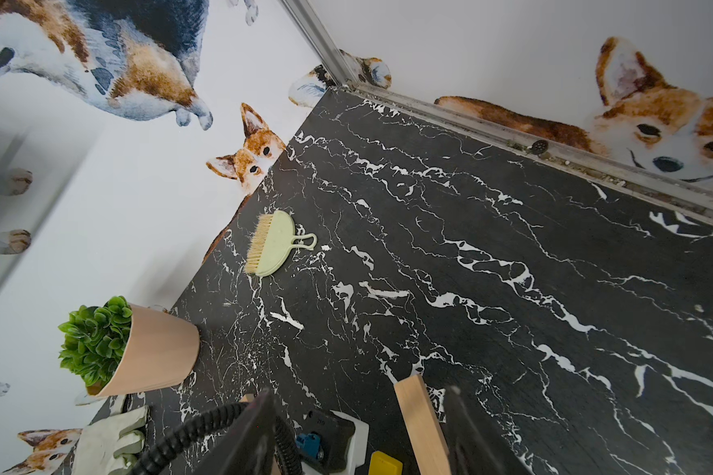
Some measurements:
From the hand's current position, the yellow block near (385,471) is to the right.
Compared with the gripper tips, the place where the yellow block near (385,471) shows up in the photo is lower.
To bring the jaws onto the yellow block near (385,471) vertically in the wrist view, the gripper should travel 21.0 centimetres down.
